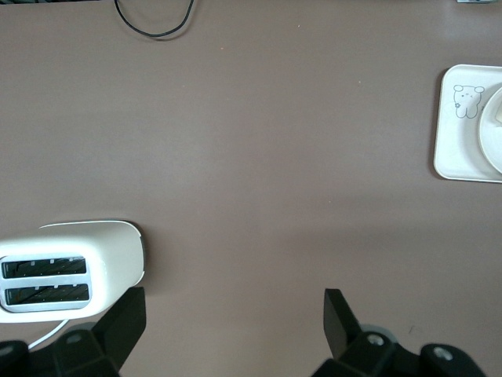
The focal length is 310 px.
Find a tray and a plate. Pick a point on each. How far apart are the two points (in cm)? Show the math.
Tray: pixel (467, 86), depth ≈ 59.1 cm
Plate: pixel (490, 127), depth ≈ 59.7 cm
Offset in the image plane ≈ 9.3 cm
Depth offset = 59.7 - 59.1 = 0.6 cm
Straight-line distance = √(offset in the image plane² + depth offset²) = √(9.3² + 0.6²) = 9.3 cm
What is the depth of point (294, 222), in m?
0.61
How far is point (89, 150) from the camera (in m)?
0.60
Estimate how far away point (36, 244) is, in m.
0.46
